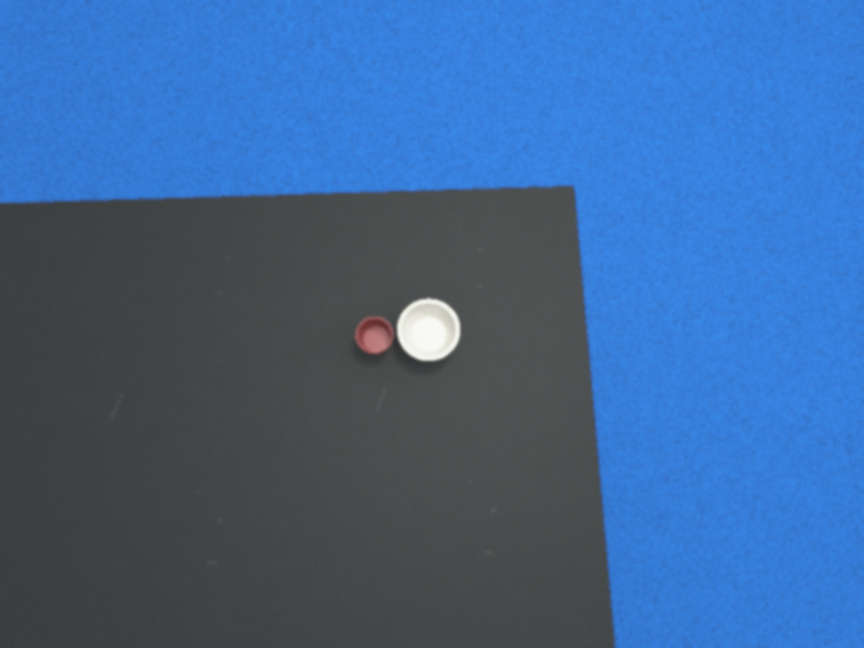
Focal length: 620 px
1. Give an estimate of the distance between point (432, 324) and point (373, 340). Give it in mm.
87
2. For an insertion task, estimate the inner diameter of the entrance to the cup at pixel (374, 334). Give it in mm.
47
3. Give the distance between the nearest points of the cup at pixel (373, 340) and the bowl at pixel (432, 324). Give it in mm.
8
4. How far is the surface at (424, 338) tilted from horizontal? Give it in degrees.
1
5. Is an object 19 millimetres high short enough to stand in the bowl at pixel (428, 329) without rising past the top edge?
Yes
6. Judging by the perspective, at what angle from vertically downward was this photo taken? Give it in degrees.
12
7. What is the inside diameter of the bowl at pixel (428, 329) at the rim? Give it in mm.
76
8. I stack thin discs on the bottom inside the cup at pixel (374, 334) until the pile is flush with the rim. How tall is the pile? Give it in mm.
33
